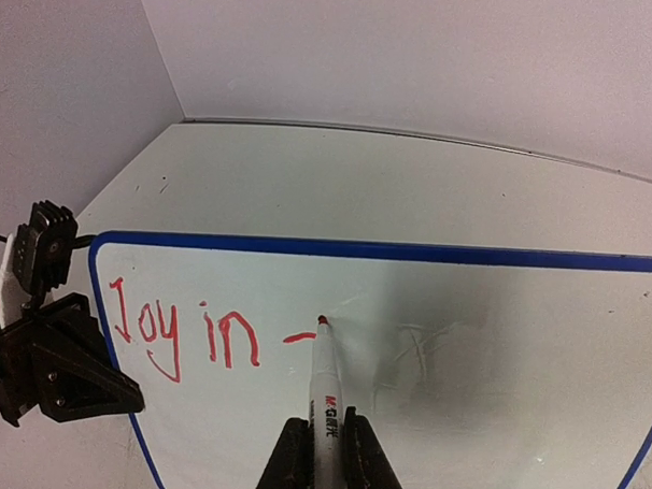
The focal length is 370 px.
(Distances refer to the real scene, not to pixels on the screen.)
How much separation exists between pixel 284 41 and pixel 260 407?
1.828ft

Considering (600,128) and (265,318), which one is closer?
(265,318)

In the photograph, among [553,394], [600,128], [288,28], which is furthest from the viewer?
[288,28]

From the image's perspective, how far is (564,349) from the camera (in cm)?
12.0

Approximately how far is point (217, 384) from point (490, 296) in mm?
129

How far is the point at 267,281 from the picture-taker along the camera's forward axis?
143 millimetres

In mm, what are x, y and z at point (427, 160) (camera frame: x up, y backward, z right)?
(115, -486, 139)

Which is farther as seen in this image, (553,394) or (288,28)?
(288,28)

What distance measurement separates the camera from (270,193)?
0.491m

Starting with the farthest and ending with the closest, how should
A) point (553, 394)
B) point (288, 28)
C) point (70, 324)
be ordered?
point (288, 28) > point (70, 324) > point (553, 394)

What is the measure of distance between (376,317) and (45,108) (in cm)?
63.4

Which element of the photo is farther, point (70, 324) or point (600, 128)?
point (600, 128)

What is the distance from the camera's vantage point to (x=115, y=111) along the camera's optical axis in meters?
0.599

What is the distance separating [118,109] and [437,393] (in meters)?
0.719

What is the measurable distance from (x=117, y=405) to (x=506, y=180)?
47.1 cm

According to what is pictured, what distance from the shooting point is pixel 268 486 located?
61 mm

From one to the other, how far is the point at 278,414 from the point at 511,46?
0.498m

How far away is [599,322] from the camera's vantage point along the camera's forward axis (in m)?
0.114

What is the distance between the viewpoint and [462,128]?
53.2 centimetres

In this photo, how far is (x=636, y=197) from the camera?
14.83 inches

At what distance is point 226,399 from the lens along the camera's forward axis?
169 millimetres

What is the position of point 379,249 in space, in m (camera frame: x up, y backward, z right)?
(-0.002, -0.128, 0.019)

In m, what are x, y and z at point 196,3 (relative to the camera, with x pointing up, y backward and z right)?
(0.428, -0.537, -0.229)
